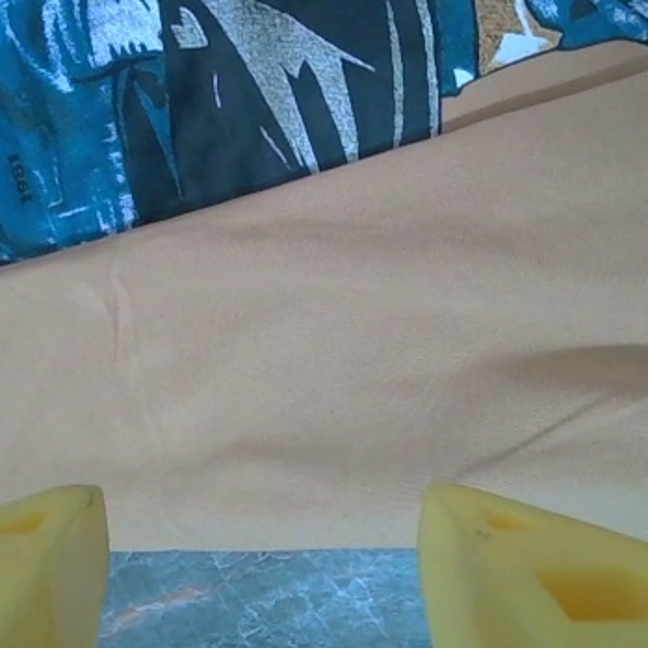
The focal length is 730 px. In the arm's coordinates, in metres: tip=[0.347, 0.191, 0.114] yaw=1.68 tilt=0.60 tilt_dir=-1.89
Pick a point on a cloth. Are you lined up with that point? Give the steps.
Cloth: pixel (569, 305)
Going straight down, the gripper lands at: (477, 316)
Error right in the picture ≈ 0.021 m
Error up in the picture ≈ 0.006 m
Picture right, in the arm's axes = (cos(yaw), sin(yaw)) = (cos(1.68), sin(1.68)) = (-0.109, 0.994)
Picture up, in the arm's axes = (-sin(yaw), cos(yaw)) = (-0.994, -0.109)
Move = error right × picture right + error up × picture up = 0.021 × (-0.109, 0.994) + 0.006 × (-0.994, -0.109) = (-0.008, 0.020) m
Goal = tip + move = (0.347, 0.191) + (-0.008, 0.020) = (0.339, 0.211) m
Length of the move = √((-0.008)² + 0.020²) = 0.022 m
Lined up (within 0.02 m)? 0.022 ≥ 0.02, so no
